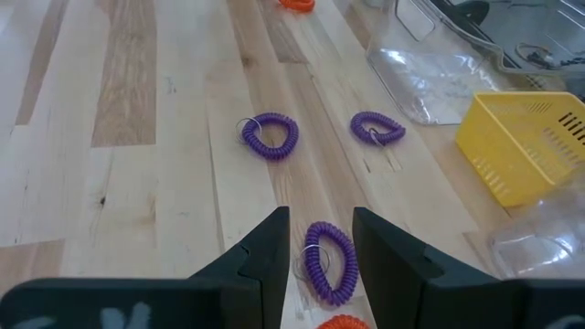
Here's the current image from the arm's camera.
To line the gripper up with the purple keychain at pixel (330, 260), it should move 1.5 centimetres right and 8.0 centimetres down.
Ignoring sideways offset, the purple keychain at pixel (330, 260) is ahead of the fingertips along the gripper's axis by 7.6 centimetres.
